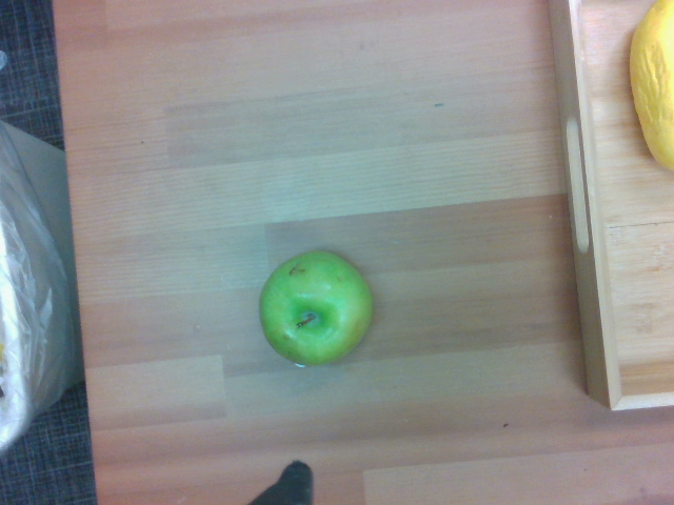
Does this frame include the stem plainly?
Yes
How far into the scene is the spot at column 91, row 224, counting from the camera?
0.413 m
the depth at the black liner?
I can't spot any black liner.
